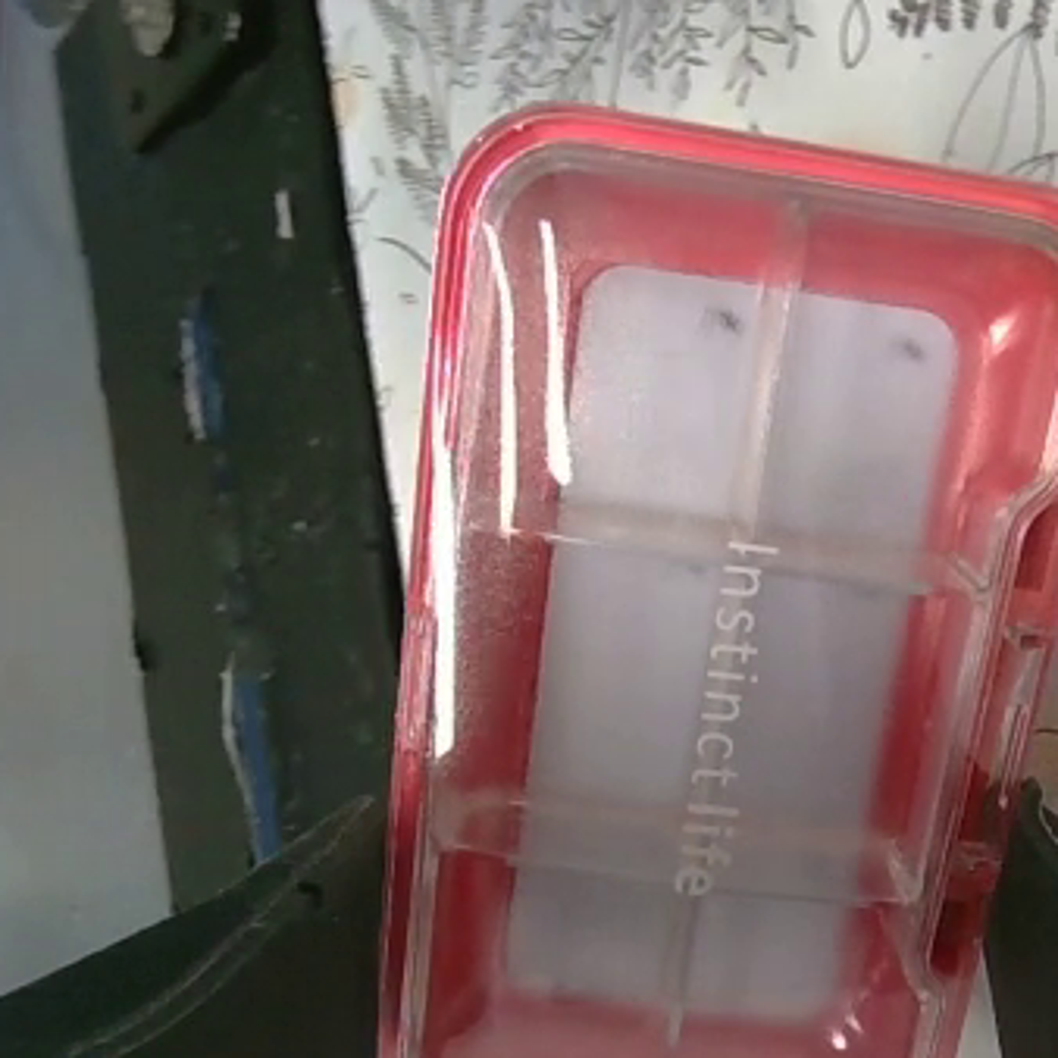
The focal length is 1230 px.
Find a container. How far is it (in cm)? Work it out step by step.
Location: (759, 439)
Edges: (411, 619), (1040, 685)
Apparent span = √((1040 - 411)² + (685 - 619)²) = 632 px
Real span ≈ 6.6 cm
Distance = focal length × real span / apparent span = 1230 × 6.6 / 632 = 12.8 cm
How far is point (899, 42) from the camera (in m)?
0.171
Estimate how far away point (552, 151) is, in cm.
11.3
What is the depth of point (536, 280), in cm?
11.9
